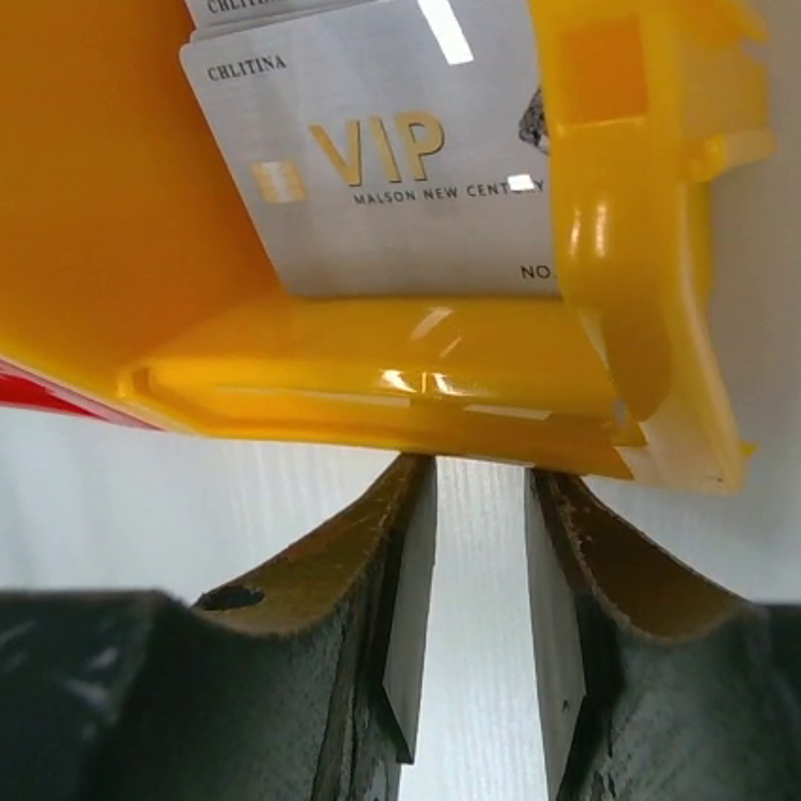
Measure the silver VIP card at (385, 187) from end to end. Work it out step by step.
Real size ≈ 4.9 cm
Endpoints: (350, 8), (407, 293)
Size in pixels = √((407 − 350)² + (293 − 8)²) = 291 px
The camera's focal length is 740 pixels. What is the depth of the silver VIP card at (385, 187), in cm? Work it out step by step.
Depth = focal length × real size / size in pixels = 740 × 4.9 / 291 = 12.5 cm
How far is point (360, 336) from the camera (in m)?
0.129
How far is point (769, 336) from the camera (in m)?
0.130
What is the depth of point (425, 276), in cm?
13.6
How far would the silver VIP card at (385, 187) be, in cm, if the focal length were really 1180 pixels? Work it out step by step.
Depth = focal length × real size / size in pixels = 1180 × 4.9 / 291 = 19.9 cm
